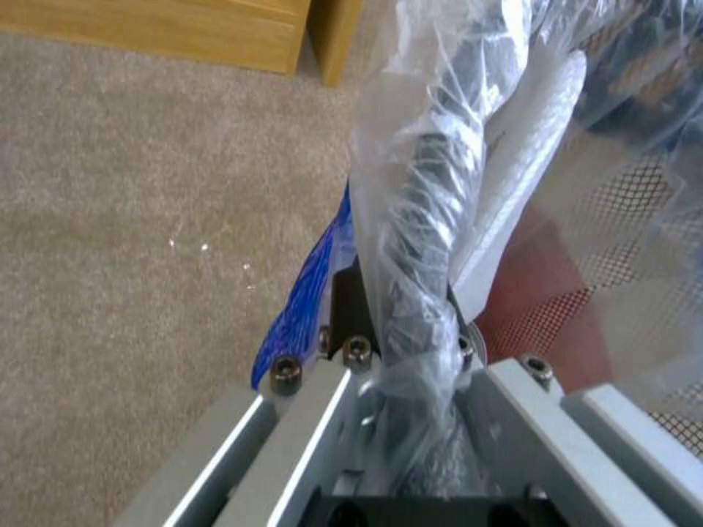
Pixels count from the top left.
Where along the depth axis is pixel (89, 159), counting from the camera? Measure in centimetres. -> 44.7 centimetres
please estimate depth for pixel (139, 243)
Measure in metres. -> 0.424 metres
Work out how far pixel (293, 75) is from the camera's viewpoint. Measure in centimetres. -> 65.4 centimetres
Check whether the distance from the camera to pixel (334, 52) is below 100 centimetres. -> yep
